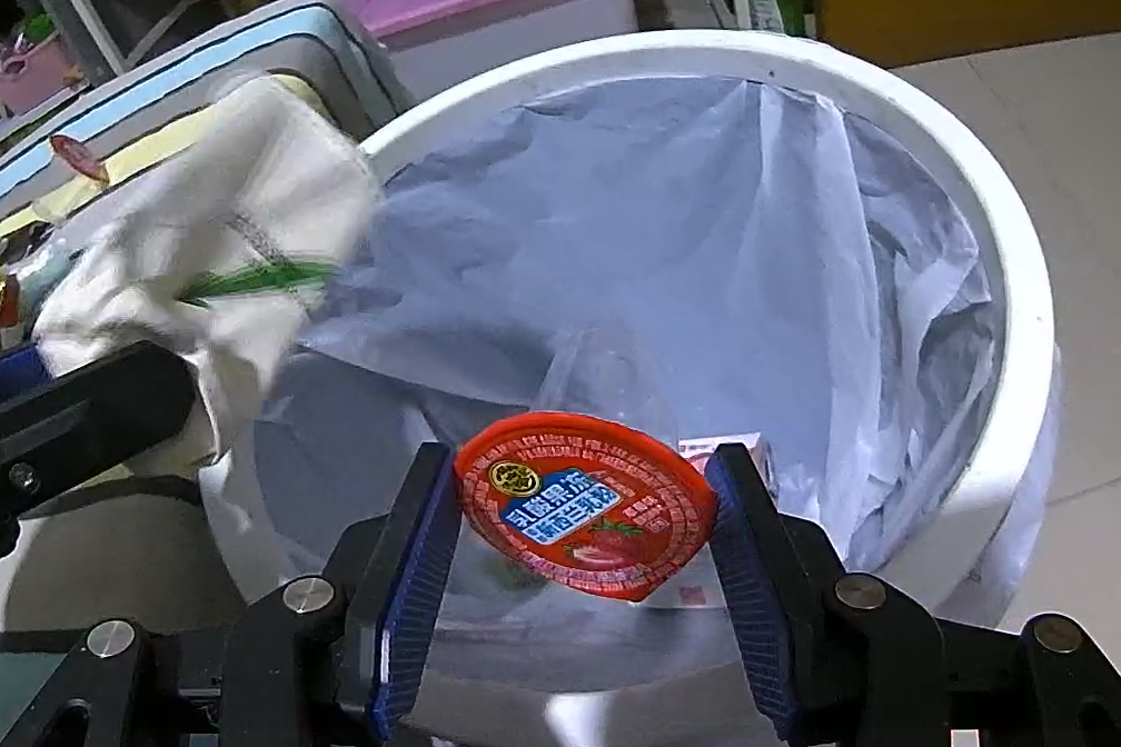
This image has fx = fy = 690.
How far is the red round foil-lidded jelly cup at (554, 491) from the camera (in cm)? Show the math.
True span ≈ 4.4 cm
Edge pixels: (456, 457), (703, 543)
Span in the image = sqrt((703 - 456)^2 + (543 - 457)^2) = 262 px
Depth = focal length * true span / span in the image = 690 * 4.4 / 262 = 11.6 cm
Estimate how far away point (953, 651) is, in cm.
6.7
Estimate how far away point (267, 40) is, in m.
0.39
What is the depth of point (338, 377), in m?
0.23
